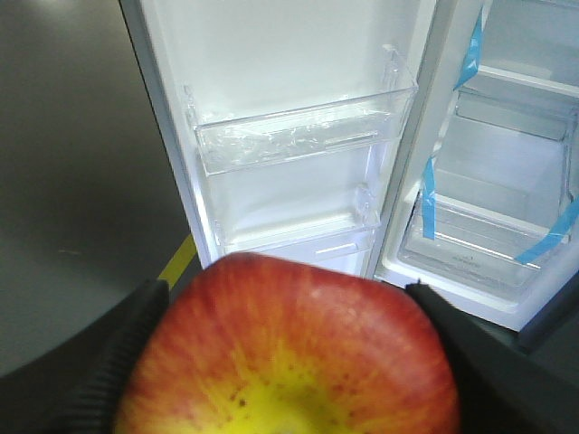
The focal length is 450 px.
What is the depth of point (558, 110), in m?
1.16
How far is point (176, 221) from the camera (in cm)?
139.4
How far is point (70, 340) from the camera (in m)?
0.09
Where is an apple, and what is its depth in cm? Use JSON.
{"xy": [274, 345], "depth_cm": 8.5}
